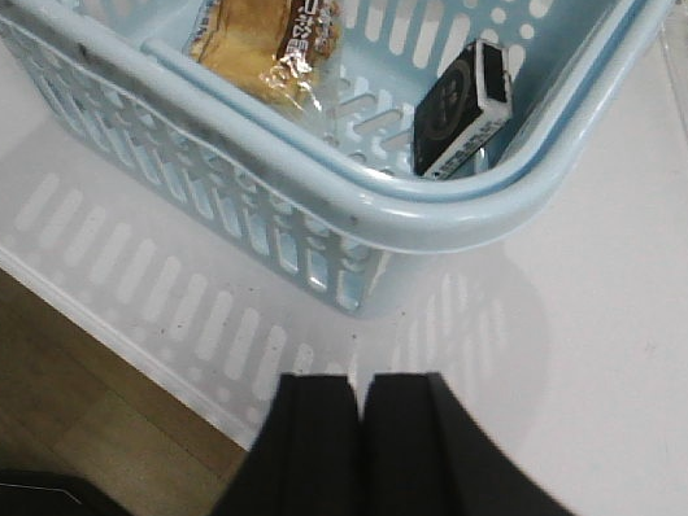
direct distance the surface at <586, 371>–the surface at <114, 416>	954 millimeters.
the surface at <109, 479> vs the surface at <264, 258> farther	The surface at <109, 479>.
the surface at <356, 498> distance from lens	81 millimeters.
